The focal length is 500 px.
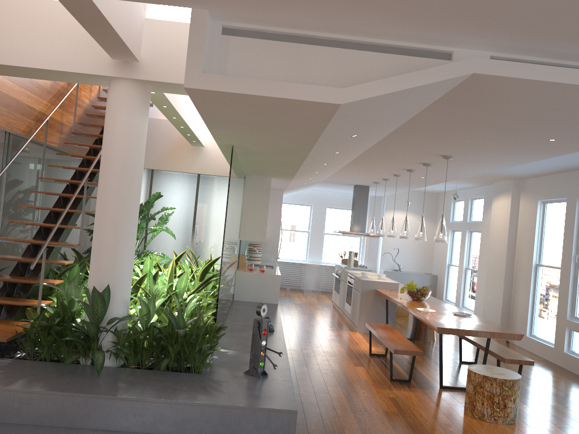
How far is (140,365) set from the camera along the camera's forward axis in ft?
12.6

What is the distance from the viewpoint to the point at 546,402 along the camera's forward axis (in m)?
5.17

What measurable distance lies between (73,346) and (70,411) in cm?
67

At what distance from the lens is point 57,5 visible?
12.5 ft

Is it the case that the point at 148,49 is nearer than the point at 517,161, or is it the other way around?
the point at 148,49

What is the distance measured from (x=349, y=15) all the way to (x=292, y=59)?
42 cm

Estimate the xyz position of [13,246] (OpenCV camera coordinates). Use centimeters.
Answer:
(-312, 33, 566)

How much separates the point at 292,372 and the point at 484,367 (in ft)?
6.38

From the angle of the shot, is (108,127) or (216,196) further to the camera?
(216,196)

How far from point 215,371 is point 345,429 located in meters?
1.13

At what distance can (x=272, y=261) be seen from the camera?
1010 centimetres

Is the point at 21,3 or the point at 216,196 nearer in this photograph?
the point at 21,3

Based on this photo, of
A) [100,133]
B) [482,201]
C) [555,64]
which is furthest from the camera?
[482,201]

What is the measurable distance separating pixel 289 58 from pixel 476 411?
3.53 metres

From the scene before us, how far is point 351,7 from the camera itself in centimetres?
256

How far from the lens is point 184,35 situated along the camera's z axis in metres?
3.87

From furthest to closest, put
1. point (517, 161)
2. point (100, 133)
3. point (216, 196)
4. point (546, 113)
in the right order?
point (216, 196) → point (100, 133) → point (517, 161) → point (546, 113)

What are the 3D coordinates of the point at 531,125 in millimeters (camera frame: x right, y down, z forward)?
(1897, -715, 3926)

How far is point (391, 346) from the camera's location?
5.34m

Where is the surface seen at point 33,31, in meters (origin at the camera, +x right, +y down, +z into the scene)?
(-1.95, -1.41, 3.81)

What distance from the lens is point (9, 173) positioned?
5.44m

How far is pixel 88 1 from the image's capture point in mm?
2803

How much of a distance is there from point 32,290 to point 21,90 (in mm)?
2151
